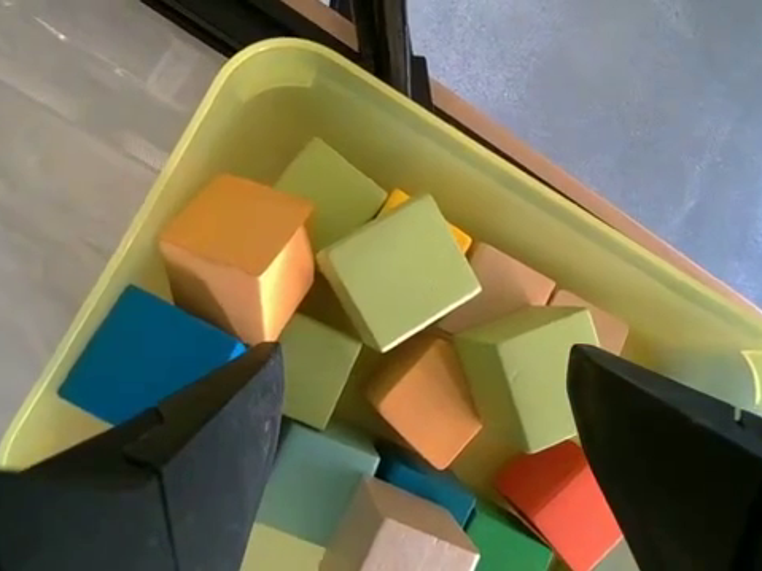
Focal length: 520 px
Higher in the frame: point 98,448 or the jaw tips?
The jaw tips

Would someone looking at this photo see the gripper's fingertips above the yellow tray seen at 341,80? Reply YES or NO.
NO

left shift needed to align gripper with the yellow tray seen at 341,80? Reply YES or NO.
YES

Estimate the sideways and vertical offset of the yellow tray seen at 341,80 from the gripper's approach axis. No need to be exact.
Left 2 cm and up 6 cm

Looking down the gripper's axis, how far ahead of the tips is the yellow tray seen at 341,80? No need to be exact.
About 4 cm

